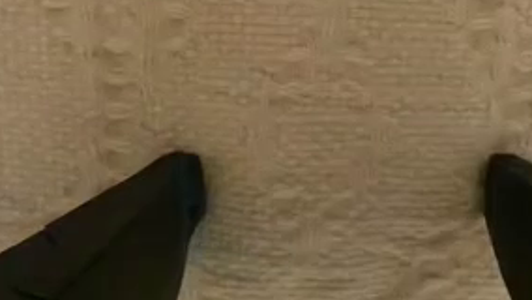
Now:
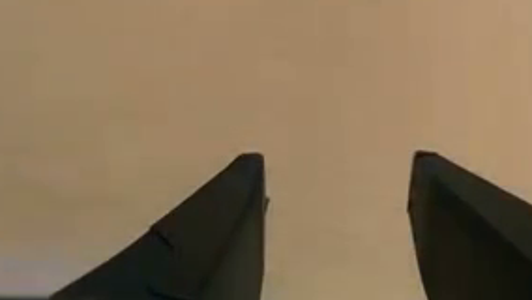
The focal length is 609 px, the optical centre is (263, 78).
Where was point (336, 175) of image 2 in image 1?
[401, 233]
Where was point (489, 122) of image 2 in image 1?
out of view
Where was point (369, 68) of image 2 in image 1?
[431, 46]
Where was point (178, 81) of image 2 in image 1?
[95, 138]
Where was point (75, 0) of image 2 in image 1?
out of view
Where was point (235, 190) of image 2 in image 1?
on the gripper
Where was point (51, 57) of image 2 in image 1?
out of view
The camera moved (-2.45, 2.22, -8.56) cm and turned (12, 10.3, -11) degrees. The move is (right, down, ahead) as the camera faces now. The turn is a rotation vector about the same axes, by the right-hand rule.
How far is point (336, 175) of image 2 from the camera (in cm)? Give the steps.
In image 1: (401, 233)
Lens distortion: small
With the camera's turn undone = (401, 233) rotated by (-12, -10.3, 11) degrees = (250, 388)
Disparity in y = 388 - 175 = 213 px
Pixels from centre = 388 - 78 = 310 px
Depth = (focal length * move down - pixels from centre * move ahead) / disparity = (609 * 2.22 - 310 * (-8.56)) / 213 = (1351.98 - (-2653.6)) / 213 = 4005.58 / 213 = 18.8 cm
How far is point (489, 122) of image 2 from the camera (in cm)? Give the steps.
In image 1: out of view, so can't triangulate
Estimated depth ≈ 19.2 cm
